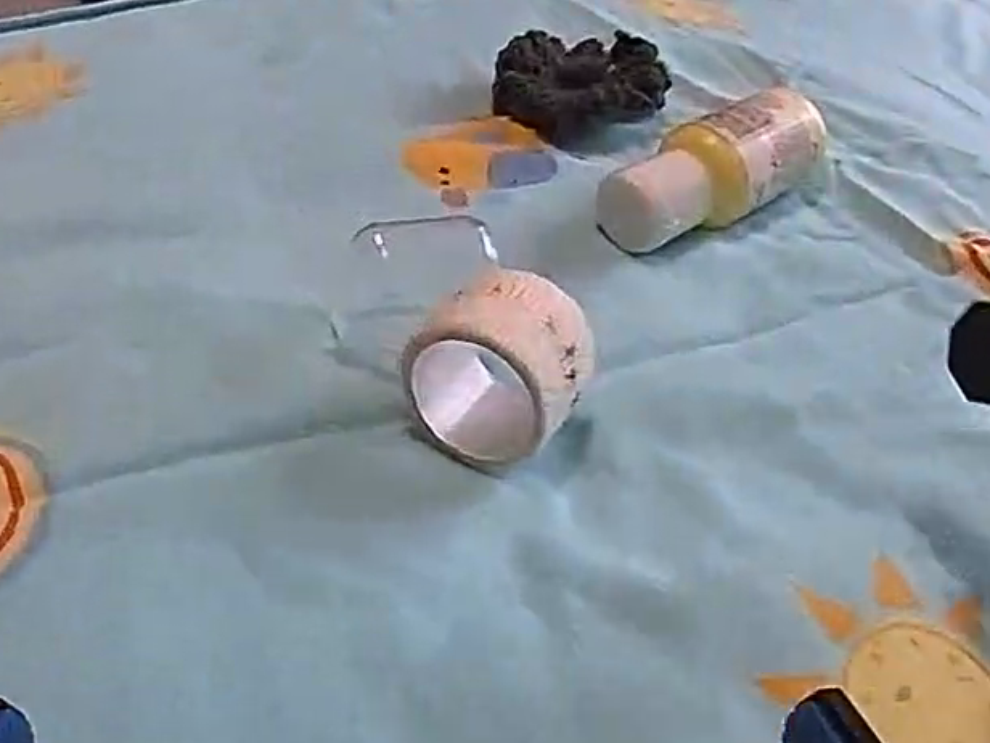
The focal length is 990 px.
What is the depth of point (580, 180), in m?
0.279
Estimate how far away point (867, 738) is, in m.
0.095
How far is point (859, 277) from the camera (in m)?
0.250
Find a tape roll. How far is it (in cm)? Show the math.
Pixel: (499, 361)
Edges: (428, 437), (569, 296)
Span in pixels = √((569 − 428)² + (437 − 296)²) = 199 px
True span ≈ 3.9 cm
Distance = focal length × true span / span in pixels = 990 × 3.9 / 199 = 19.4 cm
